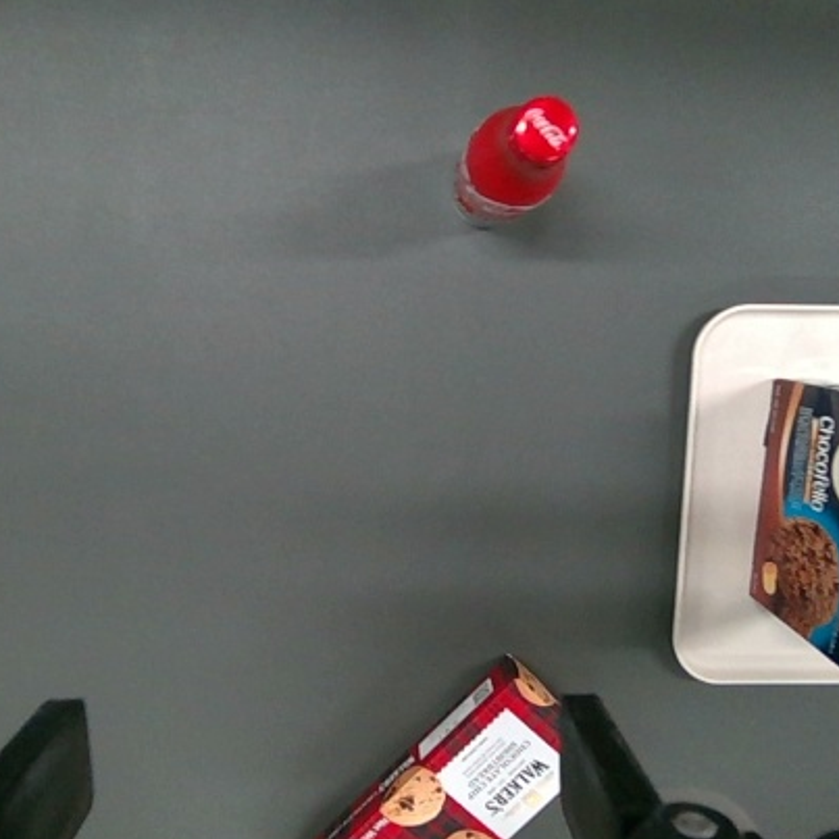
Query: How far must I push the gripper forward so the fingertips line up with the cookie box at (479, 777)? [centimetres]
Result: 32.8 cm.
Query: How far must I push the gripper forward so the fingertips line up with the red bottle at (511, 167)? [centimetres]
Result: 22.9 cm.
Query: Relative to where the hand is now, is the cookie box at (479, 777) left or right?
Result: Right.
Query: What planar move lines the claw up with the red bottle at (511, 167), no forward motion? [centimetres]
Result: Right 7.5 cm / up 14.0 cm.
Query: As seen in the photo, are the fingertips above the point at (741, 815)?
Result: Yes.
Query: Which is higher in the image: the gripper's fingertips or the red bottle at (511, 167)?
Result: The red bottle at (511, 167).
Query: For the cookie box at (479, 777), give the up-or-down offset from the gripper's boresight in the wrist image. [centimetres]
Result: Down 22.5 cm.
